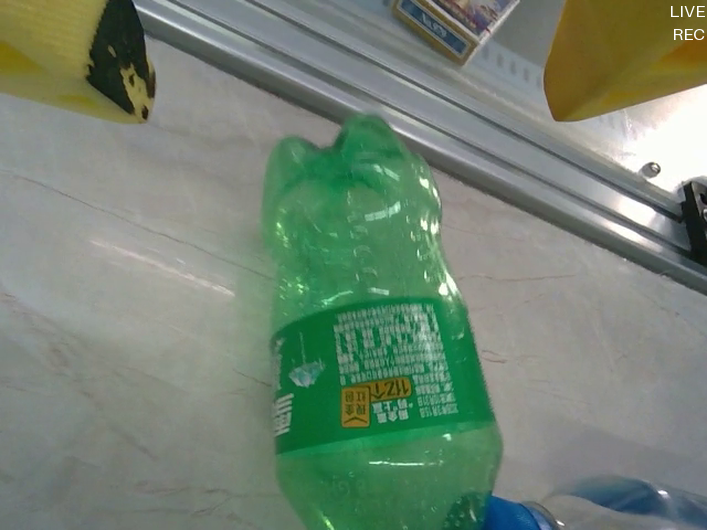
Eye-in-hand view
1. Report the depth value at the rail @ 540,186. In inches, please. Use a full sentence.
The depth of the rail @ 540,186 is 10.0 inches.
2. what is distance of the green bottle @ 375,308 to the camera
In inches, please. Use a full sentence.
Judging by eye, the green bottle @ 375,308 is 4.2 inches from the camera.
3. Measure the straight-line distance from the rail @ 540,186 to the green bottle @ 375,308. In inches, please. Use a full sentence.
The vector from the rail @ 540,186 to the green bottle @ 375,308 has a length of 7.5 inches.
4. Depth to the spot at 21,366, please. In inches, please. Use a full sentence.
Looking through the camera, the spot at 21,366 is about 4.9 inches away.
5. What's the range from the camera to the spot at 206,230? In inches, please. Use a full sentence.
The estimated depth of the spot at 206,230 from the camera is 6.4 inches.
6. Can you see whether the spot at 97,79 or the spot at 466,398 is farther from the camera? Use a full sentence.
Of the spot at 97,79 and the spot at 466,398, the more distant from the viewpoint is the spot at 466,398.
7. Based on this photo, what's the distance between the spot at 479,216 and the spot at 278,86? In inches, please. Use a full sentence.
The straight-line distance between the spot at 479,216 and the spot at 278,86 is 4.7 inches.
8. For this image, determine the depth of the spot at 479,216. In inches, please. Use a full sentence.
The depth of the spot at 479,216 is 8.8 inches.
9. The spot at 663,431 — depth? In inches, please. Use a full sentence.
The spot at 663,431 is at a depth of 8.0 inches.
